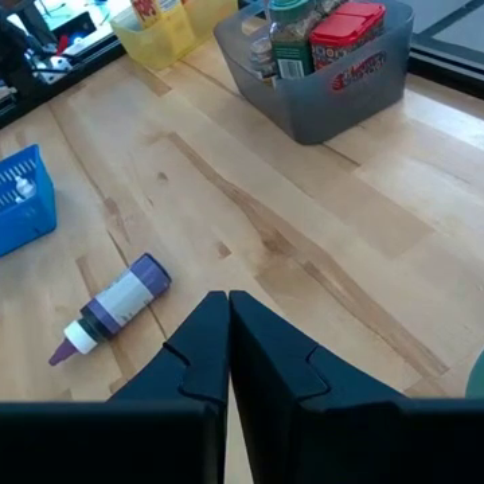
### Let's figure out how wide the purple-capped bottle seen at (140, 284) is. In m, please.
Roughly 0.034 m

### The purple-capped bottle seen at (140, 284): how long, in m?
Roughly 0.120 m

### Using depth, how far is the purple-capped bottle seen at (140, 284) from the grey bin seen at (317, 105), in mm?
Roughly 229 mm

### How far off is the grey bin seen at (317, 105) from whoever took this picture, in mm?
Roughly 400 mm

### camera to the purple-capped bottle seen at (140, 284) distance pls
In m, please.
Roughly 0.361 m

